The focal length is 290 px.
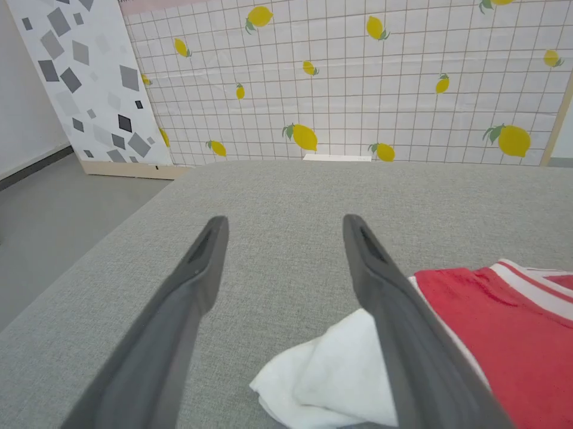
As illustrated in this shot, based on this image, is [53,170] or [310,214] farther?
[53,170]

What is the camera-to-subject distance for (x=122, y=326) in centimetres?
23.5

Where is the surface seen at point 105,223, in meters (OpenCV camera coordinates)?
(-0.666, 0.033, 1.031)

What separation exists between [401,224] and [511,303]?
0.11m

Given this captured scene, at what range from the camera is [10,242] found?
994mm

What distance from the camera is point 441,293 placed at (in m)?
0.21

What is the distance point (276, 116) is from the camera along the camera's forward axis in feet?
3.11

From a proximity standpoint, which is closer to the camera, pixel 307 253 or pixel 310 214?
pixel 307 253

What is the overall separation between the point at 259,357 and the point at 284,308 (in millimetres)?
41

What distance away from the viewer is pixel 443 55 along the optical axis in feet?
2.40

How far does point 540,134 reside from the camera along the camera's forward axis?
775mm

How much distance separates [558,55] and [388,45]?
0.39m

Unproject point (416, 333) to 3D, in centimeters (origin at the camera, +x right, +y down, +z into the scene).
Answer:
(2.9, 2.6, 6.6)

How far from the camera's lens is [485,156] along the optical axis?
845 millimetres

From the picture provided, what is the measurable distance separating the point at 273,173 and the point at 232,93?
63.0 centimetres

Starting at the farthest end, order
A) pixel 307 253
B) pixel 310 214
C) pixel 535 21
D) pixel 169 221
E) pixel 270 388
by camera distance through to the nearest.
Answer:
pixel 535 21
pixel 169 221
pixel 310 214
pixel 307 253
pixel 270 388

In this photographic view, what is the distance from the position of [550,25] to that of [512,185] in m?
0.61

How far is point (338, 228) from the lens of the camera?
300mm

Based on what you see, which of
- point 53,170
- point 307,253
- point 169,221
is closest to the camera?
point 307,253

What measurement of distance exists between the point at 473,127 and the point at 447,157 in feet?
0.34

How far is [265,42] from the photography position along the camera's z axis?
819 millimetres

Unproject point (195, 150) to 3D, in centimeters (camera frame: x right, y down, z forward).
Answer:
(-36.1, -25.6, 112.3)
